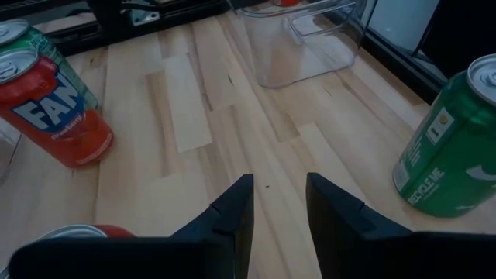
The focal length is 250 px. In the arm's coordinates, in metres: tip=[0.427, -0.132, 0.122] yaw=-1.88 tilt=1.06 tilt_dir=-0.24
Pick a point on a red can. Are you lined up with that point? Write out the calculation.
Red can: at (43, 109)
Spot straight below the gripper: (282, 261)
Error right in the image ≈ -0.203 m
Error up in the image ≈ 0.109 m
Image right, in the arm's axes = (cos(yaw), sin(yaw)) = (cos(-1.88), sin(-1.88)) = (-0.304, -0.953)
Image up, in the arm's axes = (-sin(yaw), cos(yaw)) = (0.953, -0.304)
Move = error right × image right + error up × image up = -0.203 × (-0.304, -0.953) + 0.109 × (0.953, -0.304) = (0.166, 0.160) m
Goal = tip + move = (0.427, -0.132) + (0.166, 0.160) = (0.593, 0.028) m
Length of the move = √(0.166² + 0.160²) = 0.231 m
Lined up (within 0.02 m)? 0.231 ≥ 0.02, so no
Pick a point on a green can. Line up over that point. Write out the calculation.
Green can: at (445, 169)
Spot straight below the gripper: (282, 261)
Error right in the image ≈ 0.114 m
Error up in the image ≈ 0.037 m
Image right, in the arm's axes = (cos(yaw), sin(yaw)) = (cos(-1.88), sin(-1.88)) = (-0.304, -0.953)
Image up, in the arm's axes = (-sin(yaw), cos(yaw)) = (0.953, -0.304)
Move = error right × image right + error up × image up = 0.114 × (-0.304, -0.953) + 0.037 × (0.953, -0.304) = (0.001, -0.120) m
Goal = tip + move = (0.427, -0.132) + (0.001, -0.120) = (0.428, -0.252) m
Length of the move = √(0.001² + (-0.120)²) = 0.120 m
Lined up before moving (within 0.02 m)? 0.120 ≥ 0.02, so no
